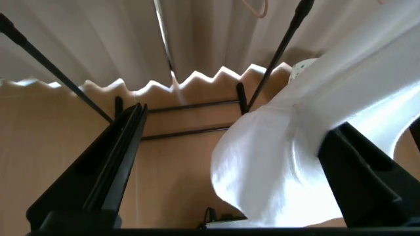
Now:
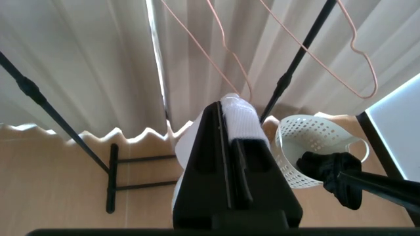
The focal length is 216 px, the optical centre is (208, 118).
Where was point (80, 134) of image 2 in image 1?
[80, 86]
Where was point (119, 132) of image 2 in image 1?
[122, 83]
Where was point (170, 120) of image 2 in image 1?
[174, 71]
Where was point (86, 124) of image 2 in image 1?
[86, 74]
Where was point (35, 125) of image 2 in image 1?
[36, 80]
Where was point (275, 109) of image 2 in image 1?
[289, 54]
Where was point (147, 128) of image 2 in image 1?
[151, 81]
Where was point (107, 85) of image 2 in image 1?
[100, 28]
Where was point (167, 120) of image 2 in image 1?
[171, 71]
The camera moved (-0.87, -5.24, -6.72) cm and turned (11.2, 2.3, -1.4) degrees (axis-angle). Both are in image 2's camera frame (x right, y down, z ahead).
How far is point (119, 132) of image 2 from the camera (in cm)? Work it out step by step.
Same point in image 1: (122, 83)
Lens distortion: small
With the camera's turn undone = (122, 83) rotated by (-11.2, -2.3, 1.4) degrees = (113, 123)
Disparity in y = 123 − 132 = -9 px, too small to triangulate
Depth by eye ≈ 143.4 cm
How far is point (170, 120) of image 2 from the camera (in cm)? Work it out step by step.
Same point in image 1: (174, 71)
Lens distortion: small
With the camera's turn undone = (174, 71) rotated by (-11.2, -2.3, 1.4) degrees = (167, 113)
Disparity in y = 113 − 120 = -7 px, too small to triangulate
Depth by eye ≈ 129.3 cm
